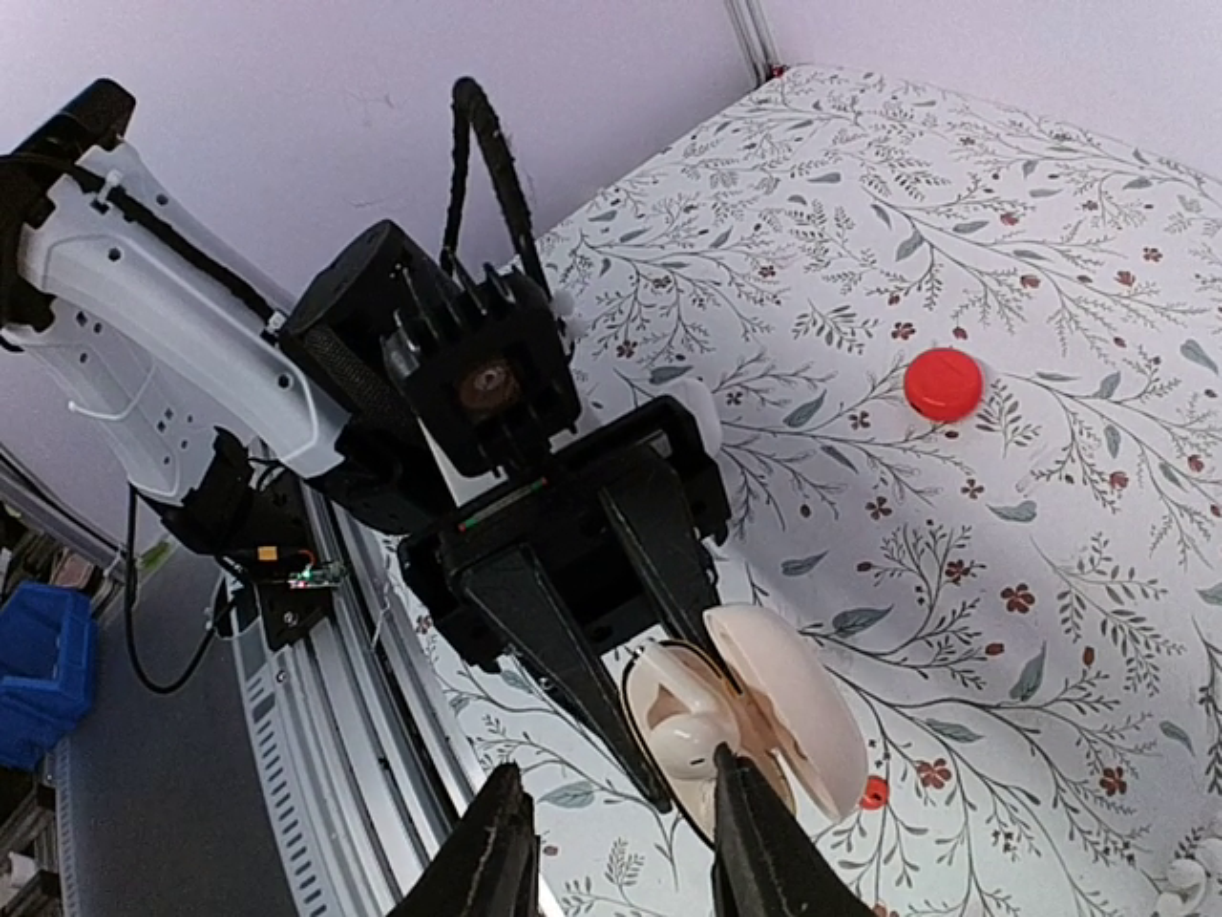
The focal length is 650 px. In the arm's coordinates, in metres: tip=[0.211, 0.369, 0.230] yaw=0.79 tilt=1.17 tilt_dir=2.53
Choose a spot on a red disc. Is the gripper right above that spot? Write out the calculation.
Red disc: pixel (944, 381)
Spot straight below the gripper: (688, 811)
Offset right in the picture ~ 0.126 m
Offset up in the picture ~ 0.229 m
Picture right, in the arm's axes = (cos(yaw), sin(yaw)) = (cos(0.79), sin(0.79)) = (0.704, 0.710)
Picture up, in the arm's axes = (-sin(yaw), cos(yaw)) = (-0.710, 0.704)
Move = offset right * picture right + offset up * picture up = 0.126 * (0.704, 0.710) + 0.229 * (-0.710, 0.704) = (-0.074, 0.251) m
Goal = tip + move = (0.211, 0.369) + (-0.074, 0.251) = (0.137, 0.620) m
Length of the move = sqrt((-0.074)**2 + 0.251**2) = 0.262 m
Lined up (within 0.02 m)? 0.262 >= 0.02, so no
